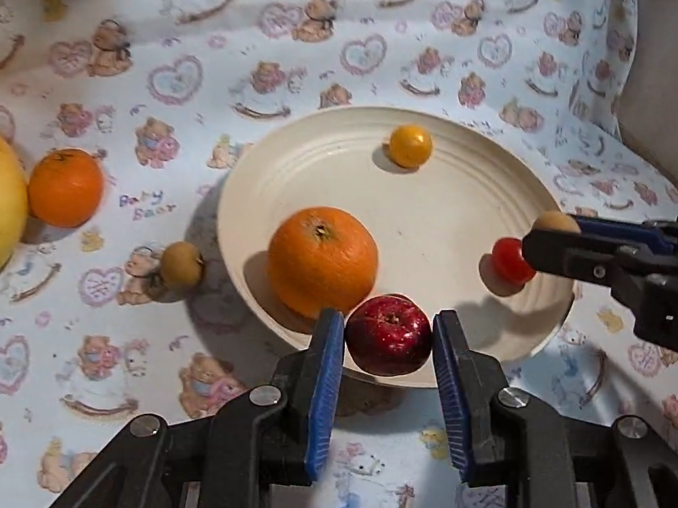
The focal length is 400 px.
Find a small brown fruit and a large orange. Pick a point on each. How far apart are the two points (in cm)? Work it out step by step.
Small brown fruit: at (181, 265), depth ≈ 17.1 cm
Large orange: at (322, 261), depth ≈ 15.9 cm
Difference in the image plane ≈ 7.0 cm
Depth difference = 17.1 - 15.9 = 1.2 cm
Straight-line distance = sqrt(difference in the image plane^2 + depth difference^2) = sqrt(7.0^2 + 1.2^2) = 7.1 cm
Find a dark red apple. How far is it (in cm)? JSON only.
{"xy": [389, 335], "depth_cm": 11.9}
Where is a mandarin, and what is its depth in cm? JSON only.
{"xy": [65, 187], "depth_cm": 17.2}
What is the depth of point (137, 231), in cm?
20.0
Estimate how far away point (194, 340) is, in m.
0.166
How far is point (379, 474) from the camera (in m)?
0.140
